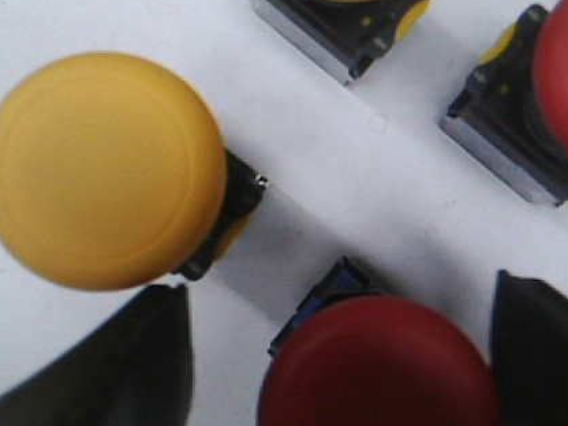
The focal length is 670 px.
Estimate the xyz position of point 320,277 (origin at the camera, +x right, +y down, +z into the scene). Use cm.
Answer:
(1.0, 1.7, 18.1)

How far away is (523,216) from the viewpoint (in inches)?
7.07

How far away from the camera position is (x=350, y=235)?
0.181 metres

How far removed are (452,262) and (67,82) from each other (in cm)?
11.3

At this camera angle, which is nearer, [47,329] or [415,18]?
[415,18]

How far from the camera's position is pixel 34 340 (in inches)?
7.25

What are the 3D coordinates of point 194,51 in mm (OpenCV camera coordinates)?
(-24, -44, 183)

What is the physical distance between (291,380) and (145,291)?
0.029 metres

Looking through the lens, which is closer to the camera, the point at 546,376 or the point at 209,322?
the point at 546,376

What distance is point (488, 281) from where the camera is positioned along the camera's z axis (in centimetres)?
18.0

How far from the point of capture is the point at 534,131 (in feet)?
0.427

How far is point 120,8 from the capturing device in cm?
18.3

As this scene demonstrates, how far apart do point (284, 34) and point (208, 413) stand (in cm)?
10.2

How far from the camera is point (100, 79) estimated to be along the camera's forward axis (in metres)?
0.108

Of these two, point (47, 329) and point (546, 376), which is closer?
point (546, 376)

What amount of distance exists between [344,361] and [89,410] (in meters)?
0.041

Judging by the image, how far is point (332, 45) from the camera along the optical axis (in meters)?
0.150

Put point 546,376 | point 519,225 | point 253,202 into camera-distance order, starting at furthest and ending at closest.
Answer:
point 519,225
point 253,202
point 546,376

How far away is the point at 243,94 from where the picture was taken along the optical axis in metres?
0.182

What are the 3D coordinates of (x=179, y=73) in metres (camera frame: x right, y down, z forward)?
(-0.028, -0.038, 0.183)

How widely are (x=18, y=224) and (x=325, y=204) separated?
0.090 metres

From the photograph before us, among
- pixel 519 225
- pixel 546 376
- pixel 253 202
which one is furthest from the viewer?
pixel 519 225

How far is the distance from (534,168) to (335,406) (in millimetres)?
75
